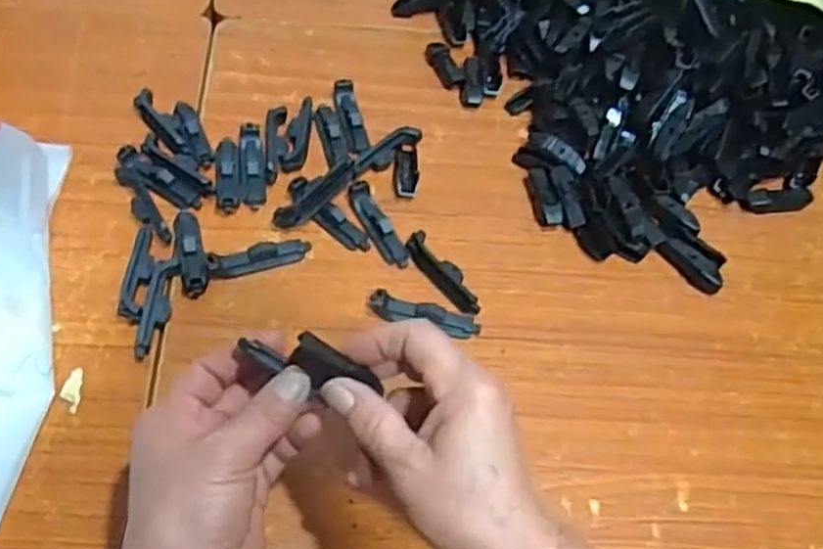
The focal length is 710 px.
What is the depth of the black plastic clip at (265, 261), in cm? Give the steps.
Opposite edges: (208, 268), (310, 246)
Real size ≈ 7.5 cm
Apparent size = √((310 - 208)² + (268 - 246)²) = 104 px
Distance from the camera = focal length · real size / apparent size = 710 · 7.5 / 104 = 51.2 cm
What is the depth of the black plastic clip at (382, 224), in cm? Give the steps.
Opposite edges: (352, 185), (403, 267)
Real size ≈ 7.2 cm
Apparent size = √((403 - 352)² + (267 - 185)²) = 97 px
Distance from the camera = focal length · real size / apparent size = 710 · 7.2 / 97 = 52.7 cm
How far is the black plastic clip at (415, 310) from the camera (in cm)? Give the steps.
Opposite edges: (367, 300), (480, 331)
Real size ≈ 8.1 cm
Apparent size = √((480 - 367)² + (331 - 300)²) = 117 px
Distance from the camera = focal length · real size / apparent size = 710 · 8.1 / 117 = 49.2 cm
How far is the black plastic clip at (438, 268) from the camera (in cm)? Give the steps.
Opposite edges: (408, 238), (480, 311)
Real size ≈ 7.4 cm
Apparent size = √((480 - 408)² + (311 - 238)²) = 103 px
Distance from the camera = focal length · real size / apparent size = 710 · 7.4 / 103 = 51.0 cm
